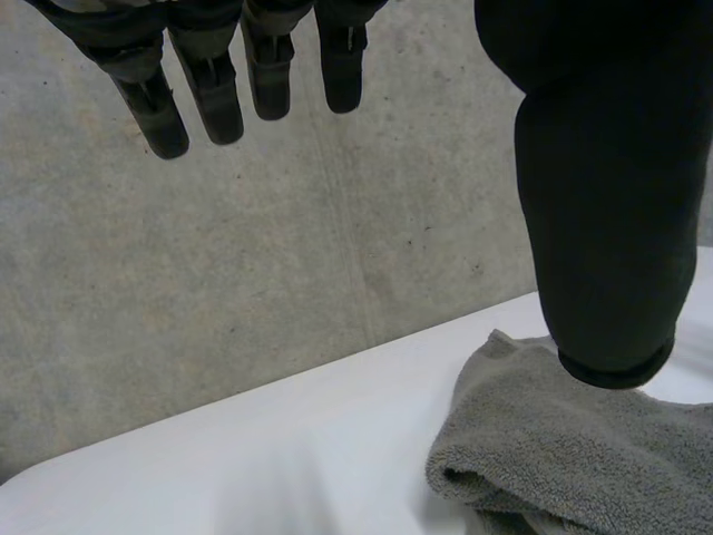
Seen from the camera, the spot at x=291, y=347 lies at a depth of 27 in.
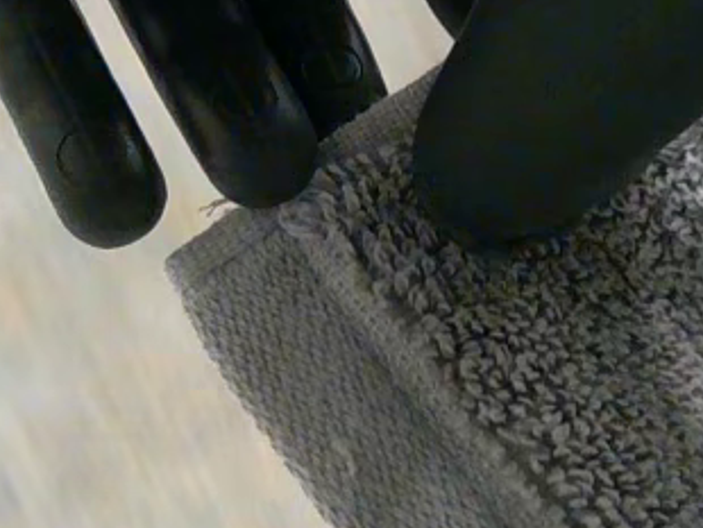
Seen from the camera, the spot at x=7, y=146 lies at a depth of 27 in.
